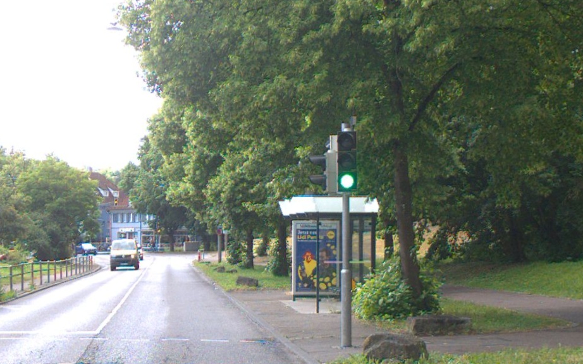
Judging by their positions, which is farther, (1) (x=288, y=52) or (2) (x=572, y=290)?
(2) (x=572, y=290)

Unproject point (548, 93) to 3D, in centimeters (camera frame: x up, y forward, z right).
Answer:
(175, 2217, 536)

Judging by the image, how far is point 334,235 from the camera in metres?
29.1

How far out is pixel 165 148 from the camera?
57.9 metres

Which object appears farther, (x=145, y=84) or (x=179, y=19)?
(x=145, y=84)

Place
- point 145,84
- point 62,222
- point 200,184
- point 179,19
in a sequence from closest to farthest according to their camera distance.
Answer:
point 179,19, point 145,84, point 200,184, point 62,222

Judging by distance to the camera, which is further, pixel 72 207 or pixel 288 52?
pixel 72 207

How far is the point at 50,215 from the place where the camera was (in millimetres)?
73069

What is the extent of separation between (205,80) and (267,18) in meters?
1.78

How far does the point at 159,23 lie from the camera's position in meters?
18.5

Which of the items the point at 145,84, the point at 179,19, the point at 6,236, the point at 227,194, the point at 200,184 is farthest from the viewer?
the point at 6,236

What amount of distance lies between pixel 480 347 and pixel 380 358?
264cm

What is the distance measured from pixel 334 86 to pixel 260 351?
621 centimetres

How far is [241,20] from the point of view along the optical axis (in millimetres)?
18655

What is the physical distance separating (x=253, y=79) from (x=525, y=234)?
23.8 metres

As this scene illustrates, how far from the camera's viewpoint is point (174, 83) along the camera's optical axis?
18.3 m

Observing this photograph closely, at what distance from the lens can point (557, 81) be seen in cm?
2488

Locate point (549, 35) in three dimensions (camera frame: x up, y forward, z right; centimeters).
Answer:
(290, 2211, 533)

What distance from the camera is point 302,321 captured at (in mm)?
22258

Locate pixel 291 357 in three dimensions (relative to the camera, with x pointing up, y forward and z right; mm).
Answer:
(-2511, 15226, -7)

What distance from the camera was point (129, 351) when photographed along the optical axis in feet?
51.9

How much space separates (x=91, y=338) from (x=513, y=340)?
23.9 ft

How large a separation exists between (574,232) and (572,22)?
17751mm
